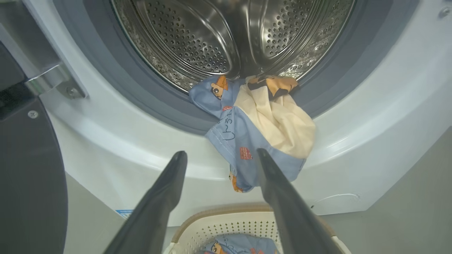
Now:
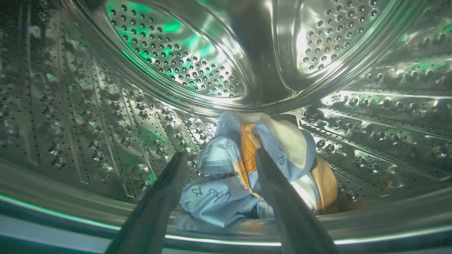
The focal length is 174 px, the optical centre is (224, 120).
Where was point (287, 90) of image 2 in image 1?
[257, 66]
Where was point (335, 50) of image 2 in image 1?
[284, 41]
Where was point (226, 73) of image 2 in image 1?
[218, 53]
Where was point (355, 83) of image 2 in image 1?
[296, 59]
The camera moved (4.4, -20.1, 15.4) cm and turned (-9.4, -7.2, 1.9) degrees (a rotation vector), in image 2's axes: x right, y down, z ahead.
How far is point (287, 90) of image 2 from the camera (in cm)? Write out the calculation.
Same point in image 1: (257, 66)
Lens distortion: small
Without the rotation = (257, 66) rotated by (9.4, 7.2, -1.9) degrees = (281, 29)
Disparity in y = 29 - 90 = -61 px
Pixels from centre = 29 - 120 = -91 px
Depth = (focal length * move down - pixels from centre * move ahead) / disparity = (174 * (-20.1) - (-91) * 15.4) / (-61) = (-3497.4 - (-1401.4)) / (-61) = -2096 / (-61) = 34.4 cm
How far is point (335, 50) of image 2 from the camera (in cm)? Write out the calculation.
Same point in image 1: (284, 41)
Lens distortion: small
Without the rotation = (284, 41) rotated by (9.4, 7.2, -1.9) degrees = (314, -5)
Disparity in y = -5 - 50 = -55 px
Pixels from centre = -5 - 120 = -125 px
Depth = (focal length * move down - pixels from centre * move ahead) / disparity = (174 * (-20.1) - (-125) * 15.4) / (-55) = (-3497.4 - (-1925)) / (-55) = -1572.4 / (-55) = 28.6 cm
